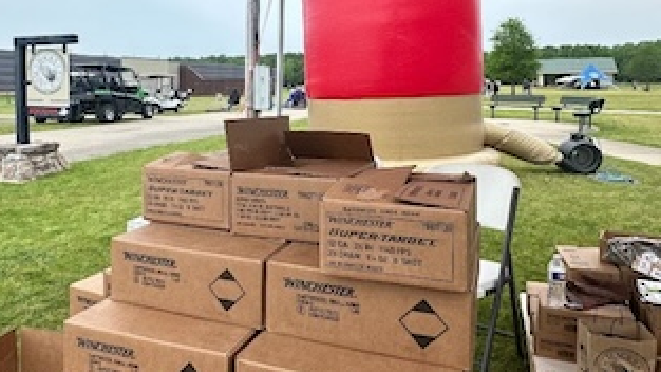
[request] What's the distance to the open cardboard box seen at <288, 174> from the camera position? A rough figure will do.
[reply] 135cm or so.
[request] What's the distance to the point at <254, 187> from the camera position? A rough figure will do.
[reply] 132cm or so.
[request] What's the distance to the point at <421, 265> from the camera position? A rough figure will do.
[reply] 110cm or so.
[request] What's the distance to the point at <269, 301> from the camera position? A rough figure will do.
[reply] 119cm or so.
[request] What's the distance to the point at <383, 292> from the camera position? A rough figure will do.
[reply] 113cm or so.
